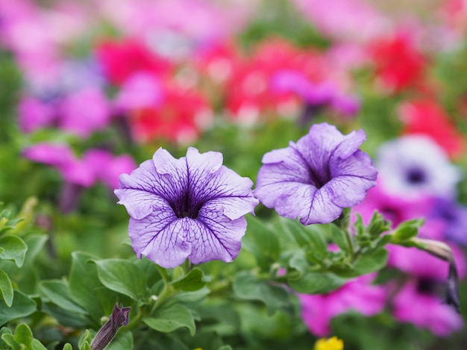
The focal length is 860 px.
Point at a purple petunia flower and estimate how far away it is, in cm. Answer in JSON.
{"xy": [186, 208], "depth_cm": 47.2}
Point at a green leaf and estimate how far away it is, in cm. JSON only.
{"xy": [85, 283], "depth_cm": 50.2}
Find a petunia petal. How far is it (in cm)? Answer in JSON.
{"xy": [161, 238], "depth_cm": 43.5}
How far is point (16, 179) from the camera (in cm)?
71.0
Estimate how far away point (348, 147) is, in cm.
47.5
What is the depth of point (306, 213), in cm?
44.9
